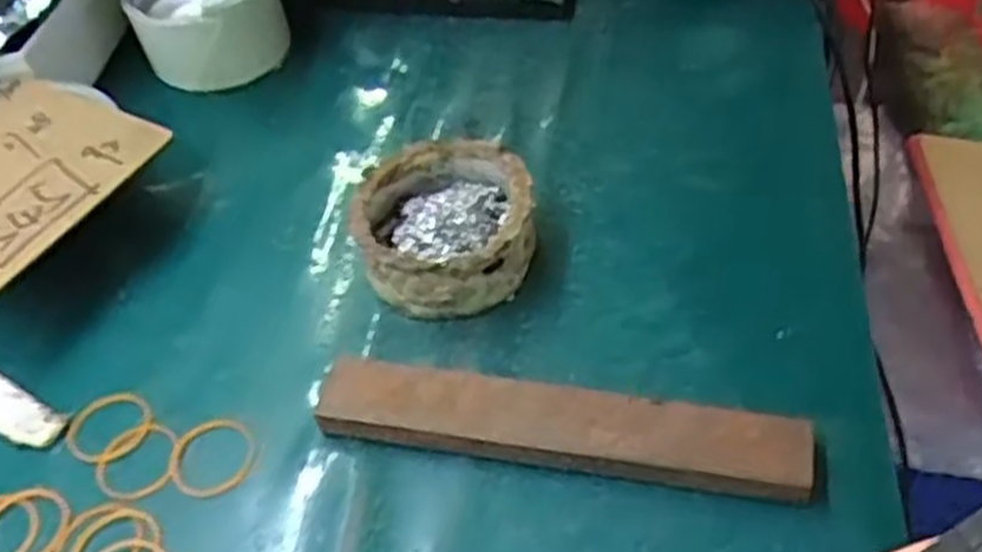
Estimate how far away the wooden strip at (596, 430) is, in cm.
37.5
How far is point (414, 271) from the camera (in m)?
0.42
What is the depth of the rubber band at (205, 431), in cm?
38.1
